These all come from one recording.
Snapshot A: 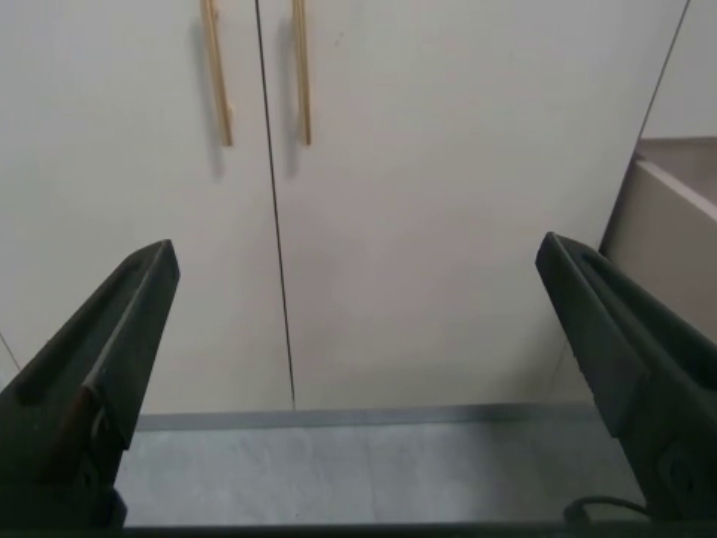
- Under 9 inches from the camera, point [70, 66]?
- No
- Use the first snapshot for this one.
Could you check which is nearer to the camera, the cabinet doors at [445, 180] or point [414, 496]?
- The cabinet doors at [445, 180]
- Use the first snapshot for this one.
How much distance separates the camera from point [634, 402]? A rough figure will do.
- Around 4 inches
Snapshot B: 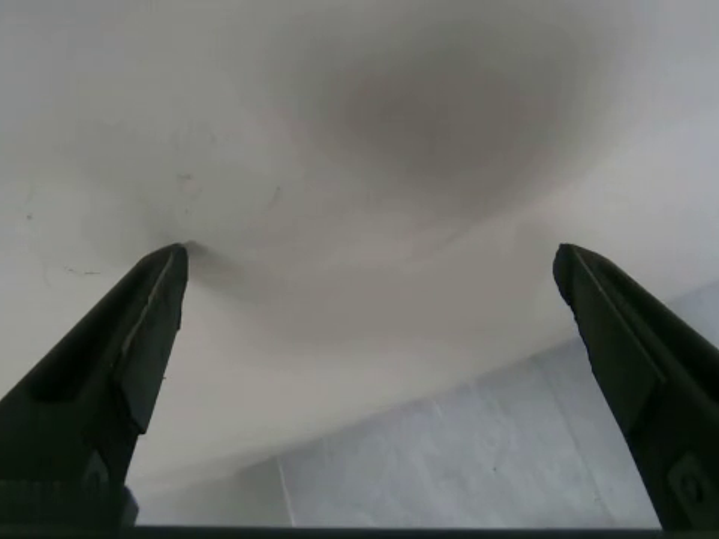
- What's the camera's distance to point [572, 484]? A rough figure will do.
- Around 25 inches
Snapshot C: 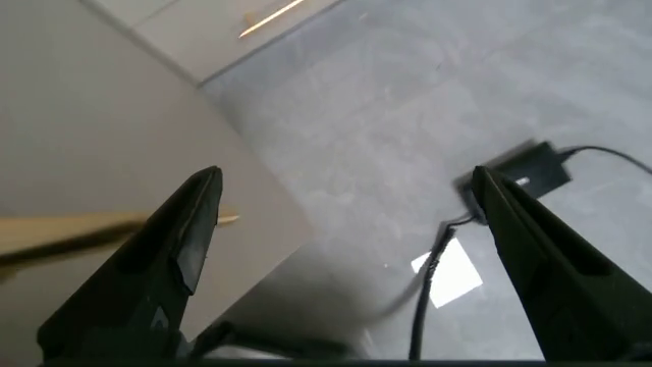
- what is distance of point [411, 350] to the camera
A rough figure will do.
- Around 31 inches
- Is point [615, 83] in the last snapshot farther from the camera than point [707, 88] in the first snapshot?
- Yes
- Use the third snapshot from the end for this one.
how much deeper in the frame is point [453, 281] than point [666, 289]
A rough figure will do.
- Around 4 inches
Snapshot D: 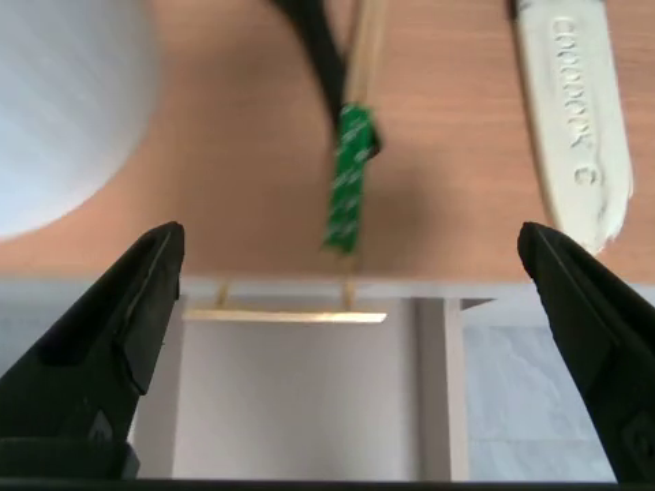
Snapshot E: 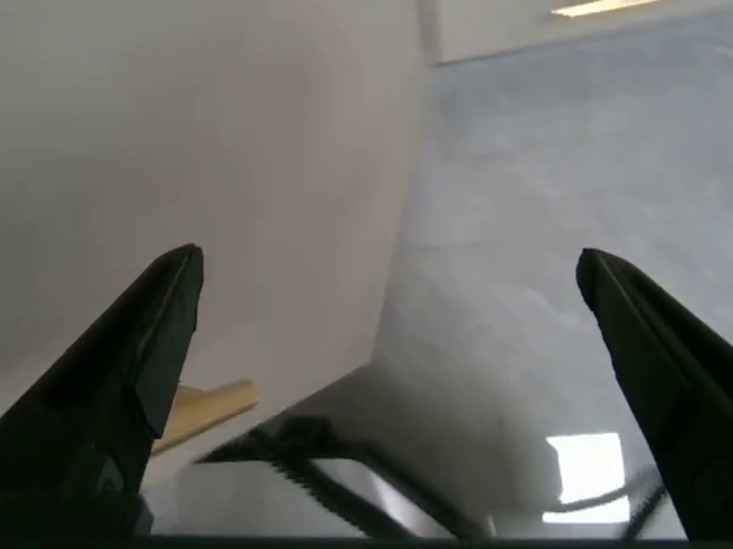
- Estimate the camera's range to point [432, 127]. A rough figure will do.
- Around 30 inches
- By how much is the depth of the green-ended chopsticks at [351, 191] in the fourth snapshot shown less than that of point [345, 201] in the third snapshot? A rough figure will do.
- 21 inches
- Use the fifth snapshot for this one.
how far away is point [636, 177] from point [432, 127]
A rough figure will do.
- Around 12 inches
